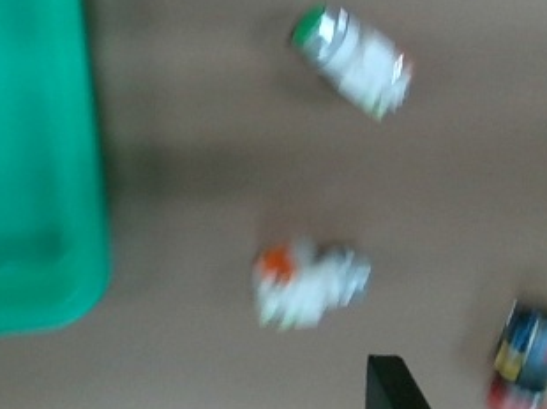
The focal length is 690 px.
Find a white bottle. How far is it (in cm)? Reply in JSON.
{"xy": [309, 286], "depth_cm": 40.1}
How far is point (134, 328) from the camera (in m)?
0.435
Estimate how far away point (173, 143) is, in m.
0.396
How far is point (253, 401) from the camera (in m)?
0.465
